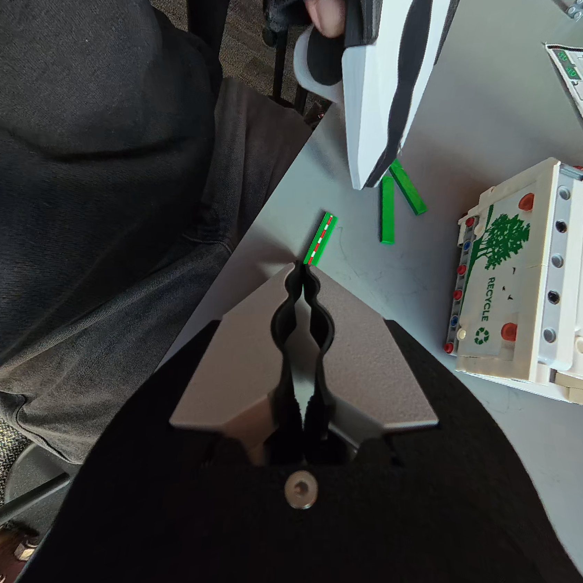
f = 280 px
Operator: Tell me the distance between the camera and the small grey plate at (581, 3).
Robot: 26.7 centimetres.
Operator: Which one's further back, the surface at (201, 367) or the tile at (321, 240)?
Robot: The tile at (321, 240).
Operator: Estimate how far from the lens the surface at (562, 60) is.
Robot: 25.4 centimetres.
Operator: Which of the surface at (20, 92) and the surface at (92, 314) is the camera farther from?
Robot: The surface at (92, 314).
